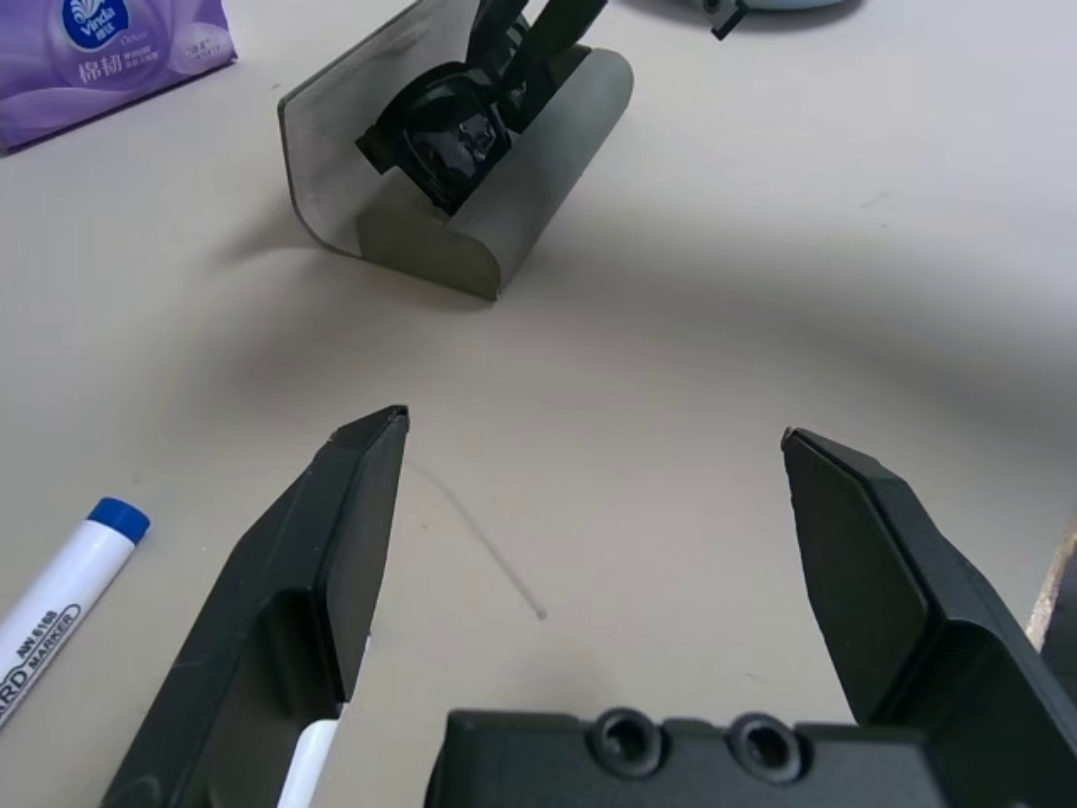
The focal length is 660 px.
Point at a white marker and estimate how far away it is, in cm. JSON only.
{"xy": [79, 573], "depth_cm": 16.3}
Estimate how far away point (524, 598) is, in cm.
17.6
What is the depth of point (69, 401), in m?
0.208
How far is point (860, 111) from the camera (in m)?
0.340
